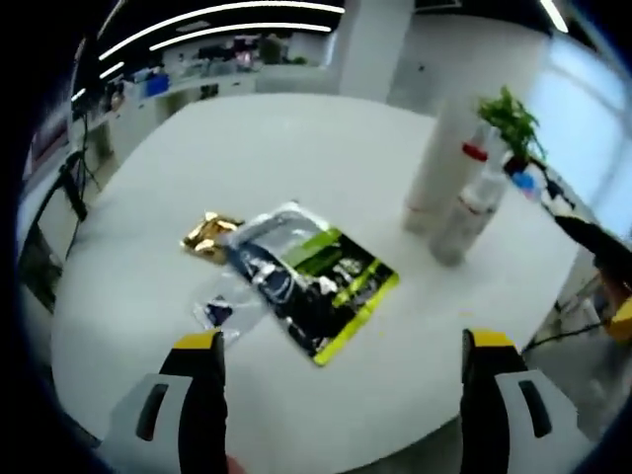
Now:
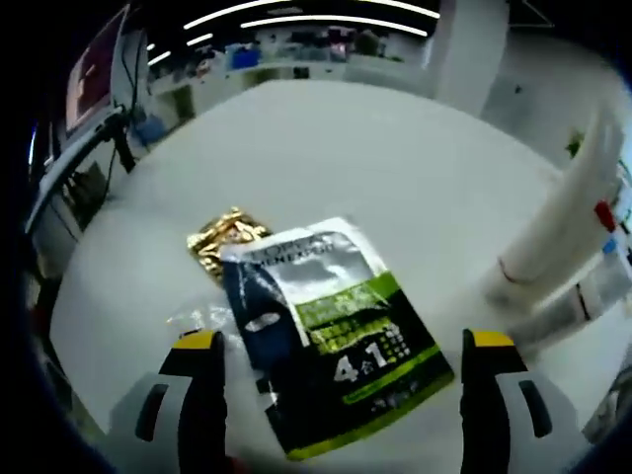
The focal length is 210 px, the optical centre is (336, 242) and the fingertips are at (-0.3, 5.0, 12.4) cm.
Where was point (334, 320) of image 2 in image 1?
[307, 259]
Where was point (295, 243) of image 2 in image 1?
[265, 223]
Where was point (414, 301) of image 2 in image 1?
[354, 239]
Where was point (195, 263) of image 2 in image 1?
[192, 257]
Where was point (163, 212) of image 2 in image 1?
[144, 231]
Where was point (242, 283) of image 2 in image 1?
[240, 255]
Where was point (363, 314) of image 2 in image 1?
[325, 251]
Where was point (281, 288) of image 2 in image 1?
[268, 250]
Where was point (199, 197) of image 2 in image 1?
[171, 211]
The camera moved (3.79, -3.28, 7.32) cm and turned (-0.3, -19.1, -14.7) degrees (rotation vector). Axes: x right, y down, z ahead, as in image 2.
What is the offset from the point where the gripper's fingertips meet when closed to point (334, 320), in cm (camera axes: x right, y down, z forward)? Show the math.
In image 1: (307, 259)
Lens distortion: small
Corrected for the turn = (307, 259) rotated by (0.3, 19.1, 14.7) degrees = (374, 259)
Disparity in y = 259 - 320 = -61 px
Pixels from centre = 259 - 242 = 17 px
Depth = (focal length * move down - pixels from centre * move ahead) / disparity = (210 * (-3.28) - 17 * 7.32) / (-61) = (-688.8 - 124.44) / (-61) = -813.24 / (-61) = 13.3 cm
Right of the camera ≈ -0.1 cm
Down from the camera ≈ 5.1 cm
From the fingertips = (right, down, depth) - fingertips = (-0.1, 5.1, 13.3) - (-0.3, 5.0, 12.4) = (0.2, 0.1, 0.9) cm
Between the fingers? maybe
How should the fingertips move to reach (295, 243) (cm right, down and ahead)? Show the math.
In image 1: (265, 223)
Lens distortion: too large to triangulate
Estimated depth ≈ 16.4 cm
Right of the camera = (x - centre x) * depth / focal length = (295 - 336) * 16.4 / 210 = -3.2 cm
Down from the camera = (y - centre y) * depth / focal length = (243 - 242) * 16.4 / 210 = 0.1 cm
From the fingertips = (right, down, depth) - fingertips = (-3.2, 0.1, 16.4) - (-0.3, 5.0, 12.4) = (-2.9, -4.9, 4.0) cm
Between the fingers? no
